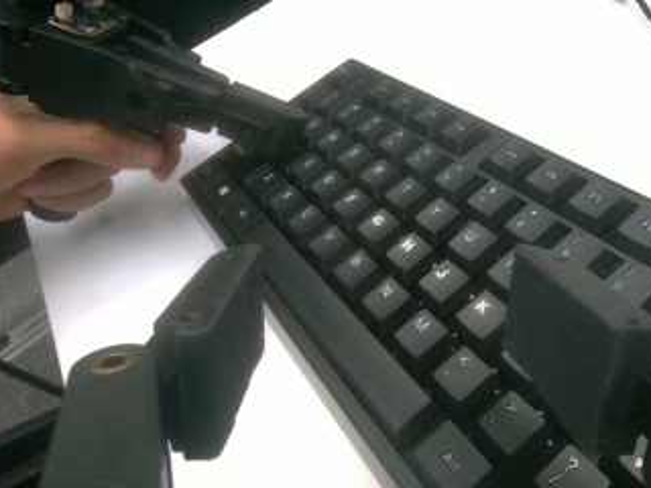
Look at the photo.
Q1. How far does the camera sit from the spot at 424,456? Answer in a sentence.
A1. In this image, the depth of the spot at 424,456 is roughly 12.3 cm.

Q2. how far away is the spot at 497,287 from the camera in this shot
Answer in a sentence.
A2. The spot at 497,287 is at a depth of 14.6 cm.

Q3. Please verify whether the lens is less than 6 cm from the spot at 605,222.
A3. nope

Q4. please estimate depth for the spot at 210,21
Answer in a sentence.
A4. The distance between the lens and the spot at 210,21 is 44.6 cm.

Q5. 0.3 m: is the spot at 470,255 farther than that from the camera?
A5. nope

